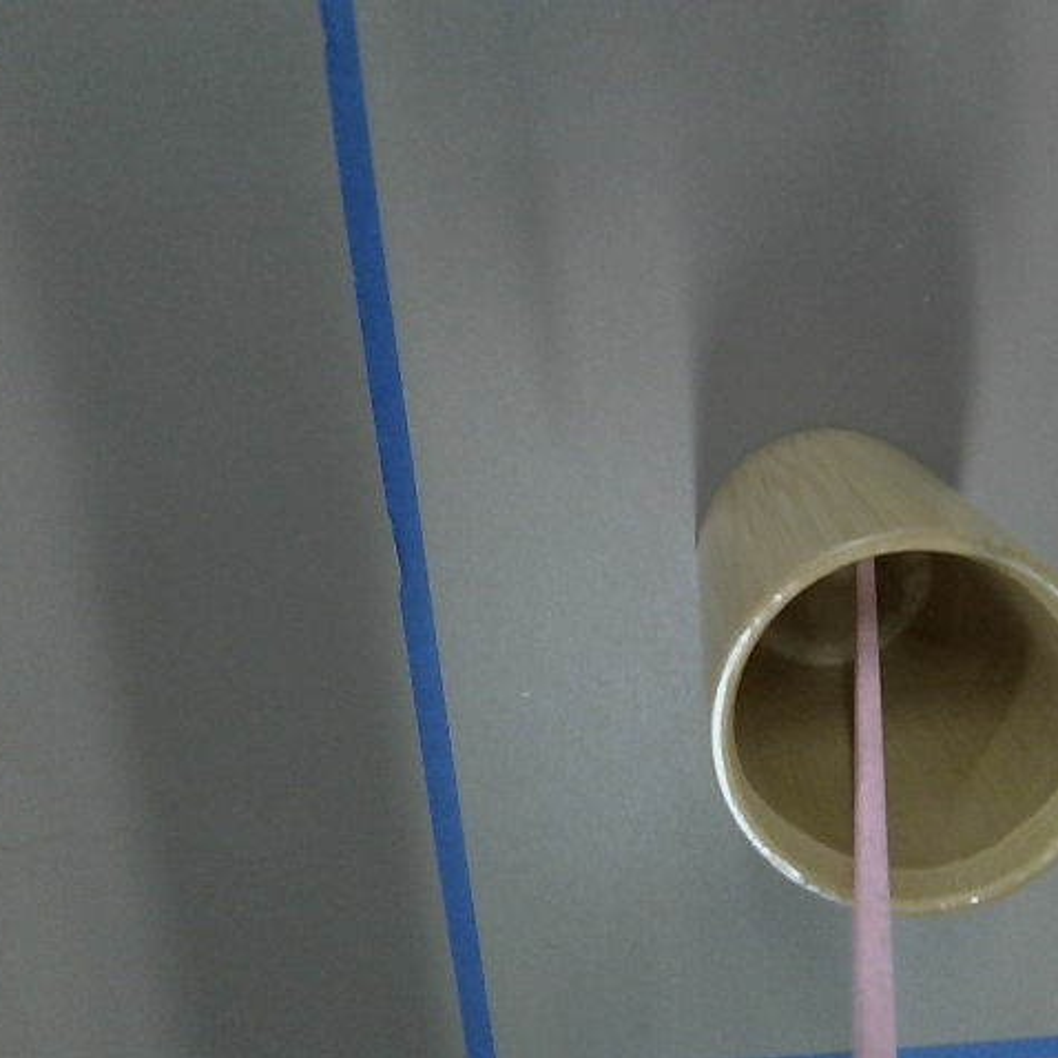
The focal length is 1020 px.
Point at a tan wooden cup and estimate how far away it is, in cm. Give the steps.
Pixel: (968, 828)
Endpoints: (754, 844), (1001, 534)
Apparent span = √((1001 − 754)² + (844 − 534)²) = 396 px
Physical span ≈ 7.4 cm
Depth = focal length × physical span / apparent span = 1020 × 7.4 / 396 = 19.1 cm
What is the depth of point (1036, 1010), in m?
0.36
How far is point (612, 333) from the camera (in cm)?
30.5
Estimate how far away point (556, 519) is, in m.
0.32
